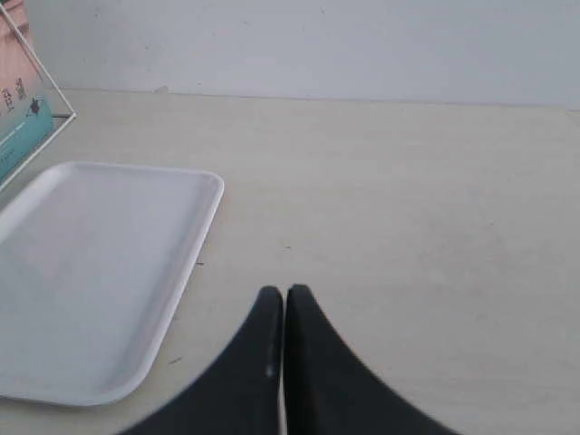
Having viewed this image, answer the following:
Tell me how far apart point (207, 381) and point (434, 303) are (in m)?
0.309

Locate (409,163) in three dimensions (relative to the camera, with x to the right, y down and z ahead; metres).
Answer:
(0.140, -0.041, 0.519)

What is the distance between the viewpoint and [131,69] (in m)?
0.659

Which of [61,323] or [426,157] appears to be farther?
[426,157]

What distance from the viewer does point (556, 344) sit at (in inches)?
12.63

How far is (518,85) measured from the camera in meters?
0.631

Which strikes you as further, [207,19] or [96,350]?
[207,19]

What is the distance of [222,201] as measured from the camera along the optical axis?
0.452 m

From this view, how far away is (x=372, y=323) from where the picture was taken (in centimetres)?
33.2

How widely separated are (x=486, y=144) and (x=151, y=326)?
0.445 meters

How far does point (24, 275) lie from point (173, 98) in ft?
1.196

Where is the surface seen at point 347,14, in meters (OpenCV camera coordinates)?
(0.078, -0.242, 0.591)

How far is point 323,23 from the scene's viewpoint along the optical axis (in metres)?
0.600

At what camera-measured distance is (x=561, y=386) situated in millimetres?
294

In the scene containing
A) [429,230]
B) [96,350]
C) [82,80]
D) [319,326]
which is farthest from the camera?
[82,80]

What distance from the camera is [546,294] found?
0.359 metres

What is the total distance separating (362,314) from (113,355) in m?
0.179

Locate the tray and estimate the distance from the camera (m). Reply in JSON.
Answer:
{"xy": [91, 273], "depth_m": 0.370}
